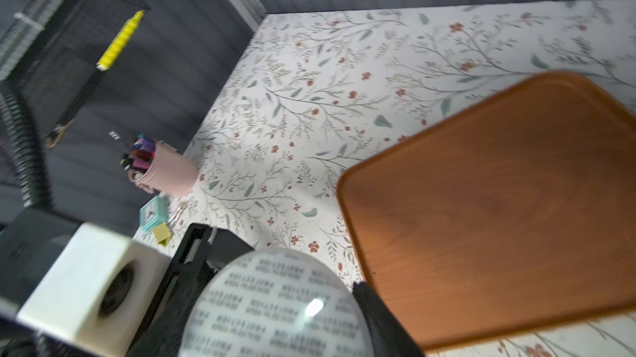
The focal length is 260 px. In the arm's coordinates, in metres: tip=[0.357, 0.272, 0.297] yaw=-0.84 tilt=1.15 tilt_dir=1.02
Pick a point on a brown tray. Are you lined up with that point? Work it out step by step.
Brown tray: at (501, 216)
Spot straight below the gripper: (281, 297)
Error right in the image ≈ 0.116 m
Error up in the image ≈ 0.093 m
Image right, in the arm's axes = (cos(yaw), sin(yaw)) = (cos(-0.84), sin(-0.84)) = (0.667, -0.745)
Image up, in the arm's axes = (-sin(yaw), cos(yaw)) = (0.745, 0.667)
Move = error right × image right + error up × image up = 0.116 × (0.667, -0.745) + 0.093 × (0.745, 0.667) = (0.147, -0.024) m
Target = tip + move = (0.357, 0.272) + (0.147, -0.024) = (0.504, 0.248) m
Distance to move = √(0.147² + (-0.024)²) = 0.149 m
Lined up (within 0.02 m)? 0.149 ≥ 0.02, so no
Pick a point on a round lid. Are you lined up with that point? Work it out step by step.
Round lid: at (277, 326)
Spot straight below the gripper: (281, 297)
Error right in the image ≈ 0.016 m
Error up in the image ≈ -0.009 m
Image right, in the arm's axes = (cos(yaw), sin(yaw)) = (cos(-0.84), sin(-0.84)) = (0.667, -0.745)
Image up, in the arm's axes = (-sin(yaw), cos(yaw)) = (0.745, 0.667)
Move = error right × image right + error up × image up = 0.016 × (0.667, -0.745) + (-0.009) × (0.745, 0.667) = (0.004, -0.018) m
Target = tip + move = (0.357, 0.272) + (0.004, -0.018) = (0.361, 0.254) m
Distance to move = √(0.004² + (-0.018)²) = 0.018 m
Lined up (within 0.02 m)? 0.018 < 0.02, so yes
